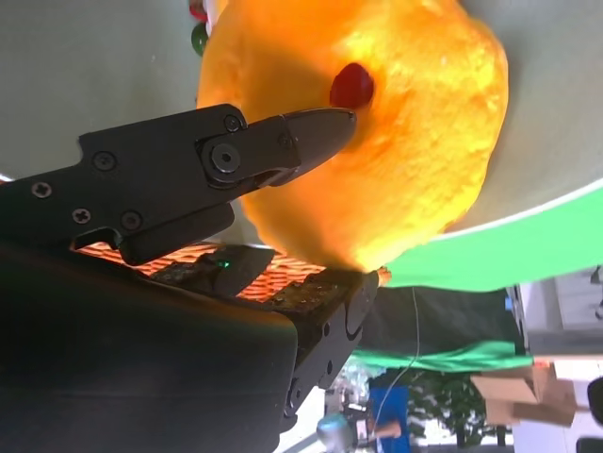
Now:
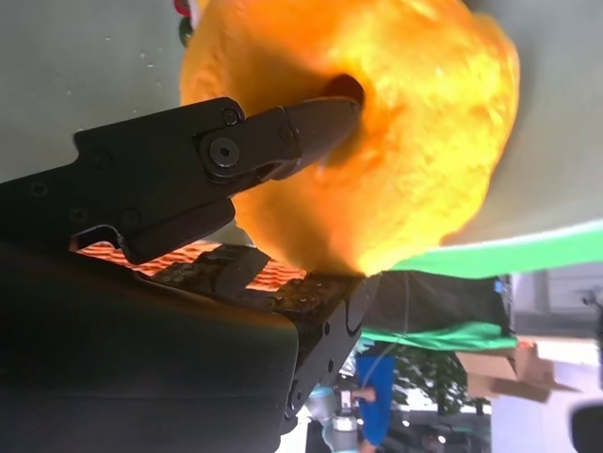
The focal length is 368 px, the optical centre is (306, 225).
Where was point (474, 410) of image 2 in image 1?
[495, 440]
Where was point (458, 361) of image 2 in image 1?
[474, 388]
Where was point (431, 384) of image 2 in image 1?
[448, 414]
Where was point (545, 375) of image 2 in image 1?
[566, 396]
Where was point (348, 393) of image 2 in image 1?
[363, 422]
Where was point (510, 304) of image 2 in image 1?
[522, 322]
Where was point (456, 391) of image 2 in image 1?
[475, 420]
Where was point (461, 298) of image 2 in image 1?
[471, 317]
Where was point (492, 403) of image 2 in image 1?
[513, 431]
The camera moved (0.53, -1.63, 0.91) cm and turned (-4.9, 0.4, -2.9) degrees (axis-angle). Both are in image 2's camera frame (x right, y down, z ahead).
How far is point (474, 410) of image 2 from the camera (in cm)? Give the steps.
Match in image 1: (495, 440)
Lens distortion: small
Without the rotation = (495, 440) rotated by (4.9, -0.4, 2.9) degrees = (474, 408)
Disparity in y = 408 - 410 = -2 px, too small to triangulate
Estimated depth ≈ 477.7 cm
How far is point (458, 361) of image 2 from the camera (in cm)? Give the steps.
Match in image 1: (474, 388)
Lens distortion: small
Without the rotation = (474, 388) rotated by (4.9, -0.4, 2.9) degrees = (458, 359)
Disparity in y = 359 - 361 = -2 px, too small to triangulate
Estimated depth ≈ 453.8 cm
